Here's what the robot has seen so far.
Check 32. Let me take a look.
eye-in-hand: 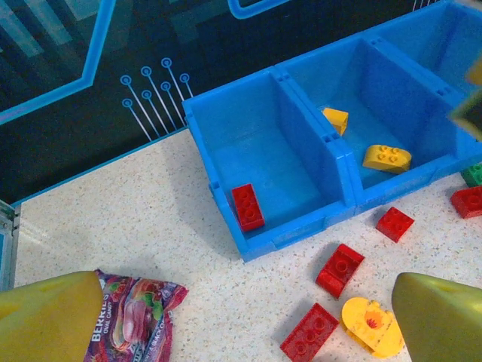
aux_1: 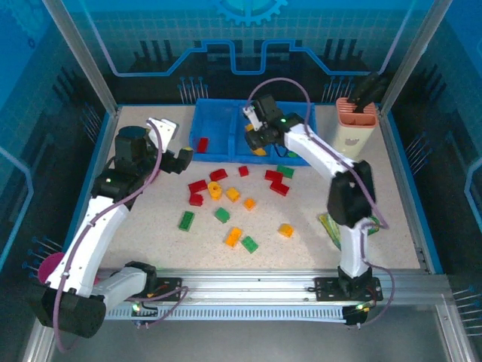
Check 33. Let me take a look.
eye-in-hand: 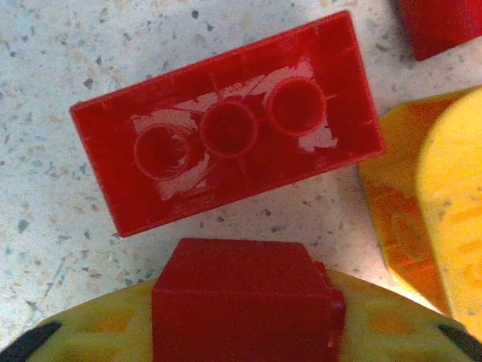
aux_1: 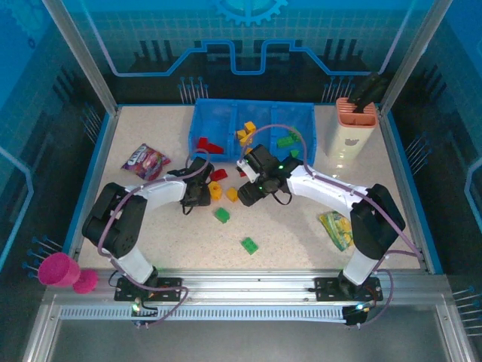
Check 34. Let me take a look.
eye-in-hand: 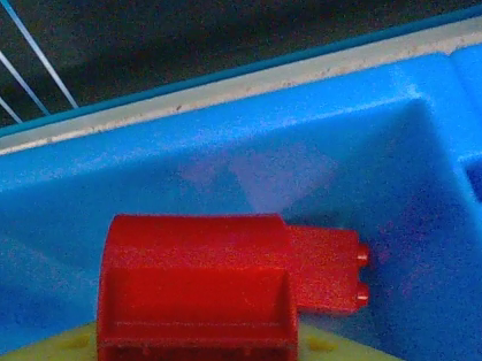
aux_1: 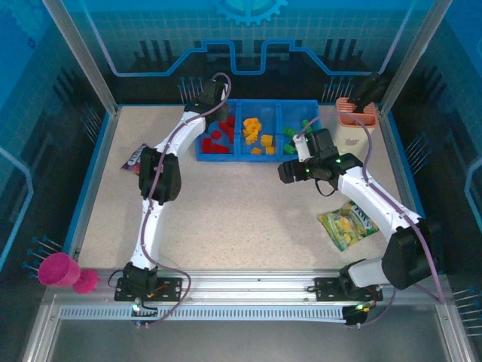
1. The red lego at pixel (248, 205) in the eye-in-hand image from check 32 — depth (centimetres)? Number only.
42.3
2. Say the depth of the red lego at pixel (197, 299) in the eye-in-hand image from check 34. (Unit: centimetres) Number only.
6.7
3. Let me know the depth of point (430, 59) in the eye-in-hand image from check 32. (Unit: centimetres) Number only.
51.3
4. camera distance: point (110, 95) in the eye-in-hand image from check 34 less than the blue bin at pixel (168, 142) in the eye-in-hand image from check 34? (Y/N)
N
